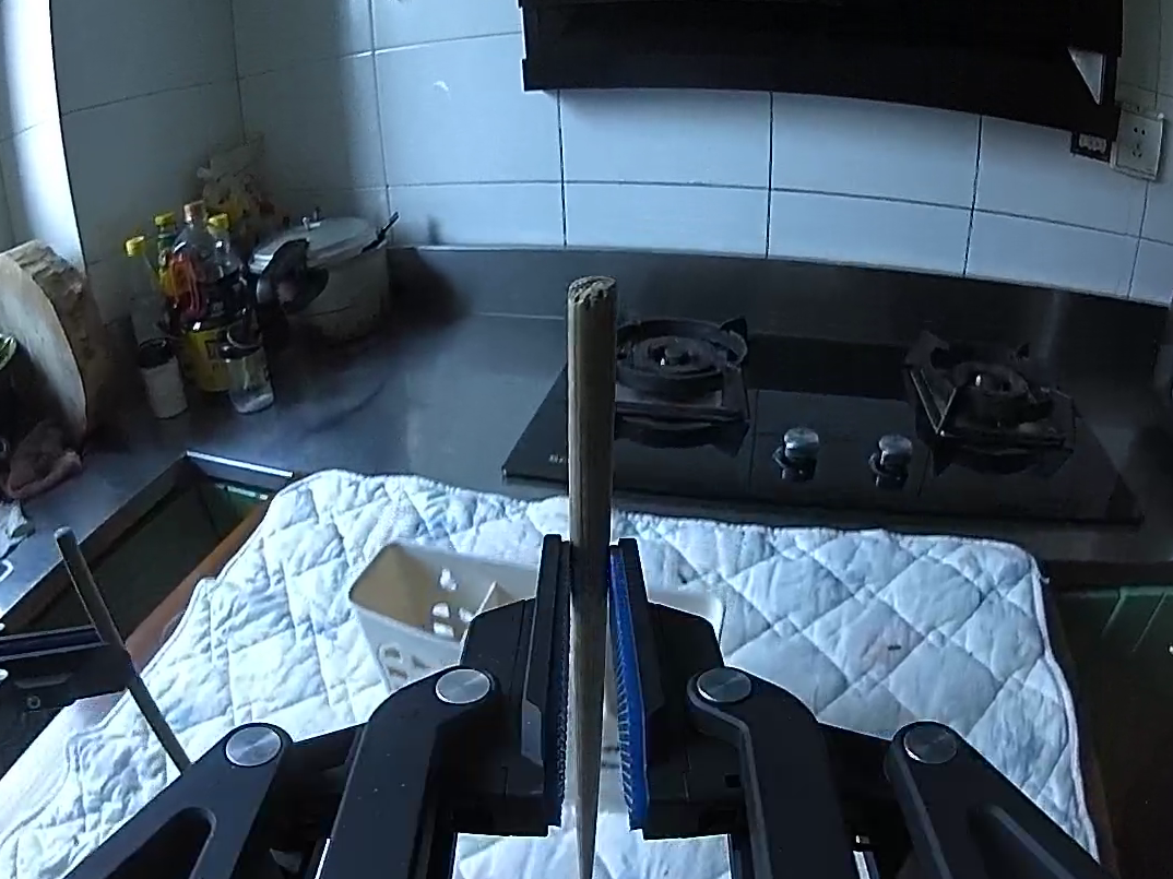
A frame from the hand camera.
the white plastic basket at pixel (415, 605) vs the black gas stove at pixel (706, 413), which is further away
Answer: black gas stove
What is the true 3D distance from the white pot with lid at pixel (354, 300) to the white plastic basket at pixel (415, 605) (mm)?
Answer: 757
